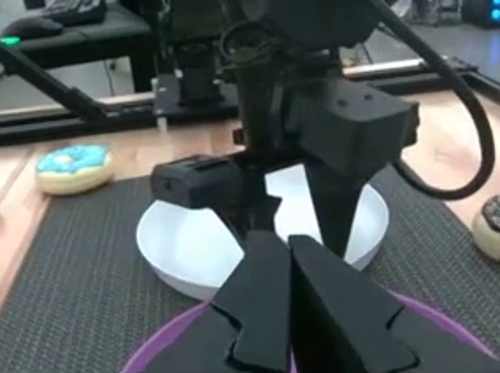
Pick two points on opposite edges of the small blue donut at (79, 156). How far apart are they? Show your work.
Real size ~ 7.1 cm
Edge pixels: (41, 159), (106, 159)
Size in the image = 106 - 41 = 65 px
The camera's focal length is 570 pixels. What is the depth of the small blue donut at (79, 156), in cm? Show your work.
Depth = focal length * real size / size in the image = 570 * 7.1 / 65 = 62.3 cm
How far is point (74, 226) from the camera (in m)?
0.52
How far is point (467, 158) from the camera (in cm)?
56.3
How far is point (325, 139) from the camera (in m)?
0.32
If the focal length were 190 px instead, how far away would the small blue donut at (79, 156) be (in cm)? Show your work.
Depth = focal length * real size / size in the image = 190 * 7.1 / 65 = 20.8 cm
